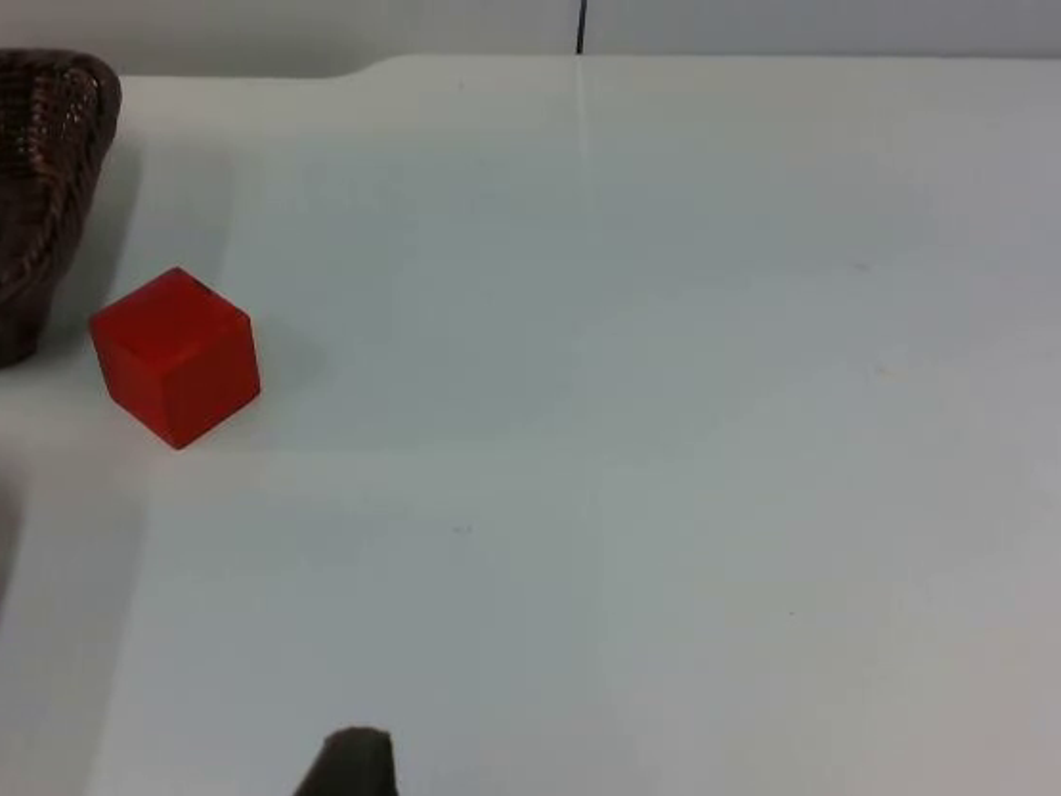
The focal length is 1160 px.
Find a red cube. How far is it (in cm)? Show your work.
Location: (174, 345)
Edges: (136, 292), (221, 419)
Size in the image = √((221 - 136)² + (419 - 292)²) = 153 px
Physical size ≈ 6.5 cm
Distance from the camera = focal length · physical size / size in the image = 1160 · 6.5 / 153 = 49.3 cm
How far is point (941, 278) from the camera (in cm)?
59.1
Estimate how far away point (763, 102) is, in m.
0.694
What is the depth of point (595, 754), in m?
0.420
